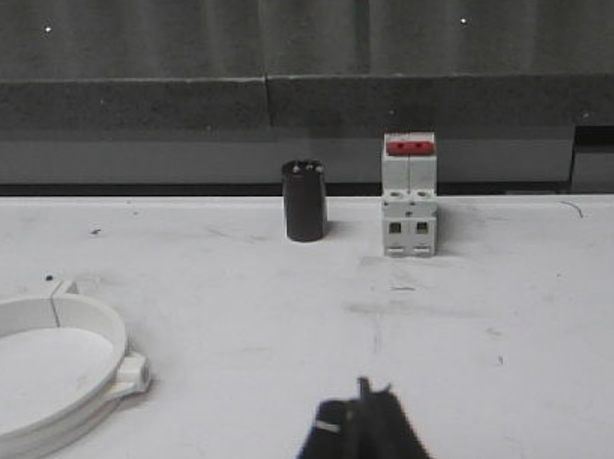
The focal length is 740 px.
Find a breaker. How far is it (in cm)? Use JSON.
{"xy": [407, 152], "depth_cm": 47.7}
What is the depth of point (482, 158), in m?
0.568
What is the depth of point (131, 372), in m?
0.379
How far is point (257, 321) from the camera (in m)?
0.439
